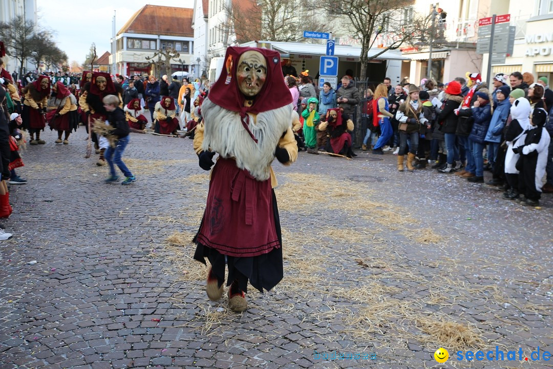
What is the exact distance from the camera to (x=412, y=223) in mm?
7219

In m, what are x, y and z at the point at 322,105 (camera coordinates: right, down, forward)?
(1.31, -2.24, 14.52)

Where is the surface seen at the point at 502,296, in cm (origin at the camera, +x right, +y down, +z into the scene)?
(209, 103, 473)

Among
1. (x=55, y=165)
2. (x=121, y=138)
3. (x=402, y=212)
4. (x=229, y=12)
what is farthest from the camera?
(x=229, y=12)

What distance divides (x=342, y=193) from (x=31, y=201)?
16.6ft

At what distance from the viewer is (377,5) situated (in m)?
18.6

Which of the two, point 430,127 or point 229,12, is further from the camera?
point 229,12

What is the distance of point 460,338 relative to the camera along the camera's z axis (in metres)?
3.86

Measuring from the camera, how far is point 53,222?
676 centimetres

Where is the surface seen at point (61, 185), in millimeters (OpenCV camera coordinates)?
(-3818, 14, 9086)

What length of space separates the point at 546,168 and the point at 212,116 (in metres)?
7.38

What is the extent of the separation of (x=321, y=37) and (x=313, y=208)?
9176mm

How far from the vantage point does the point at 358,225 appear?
7.04m

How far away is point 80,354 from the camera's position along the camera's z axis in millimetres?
3465

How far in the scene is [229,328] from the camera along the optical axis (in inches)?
155

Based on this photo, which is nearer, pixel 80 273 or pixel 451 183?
pixel 80 273

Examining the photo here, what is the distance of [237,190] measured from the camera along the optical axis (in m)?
3.89

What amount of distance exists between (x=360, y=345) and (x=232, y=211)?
1364 millimetres

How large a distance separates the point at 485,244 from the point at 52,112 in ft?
38.3

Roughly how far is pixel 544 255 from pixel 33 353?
544 centimetres

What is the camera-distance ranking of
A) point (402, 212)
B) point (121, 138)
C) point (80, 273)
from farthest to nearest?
1. point (121, 138)
2. point (402, 212)
3. point (80, 273)

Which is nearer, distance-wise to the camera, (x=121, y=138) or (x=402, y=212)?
(x=402, y=212)

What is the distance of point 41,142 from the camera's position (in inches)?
560
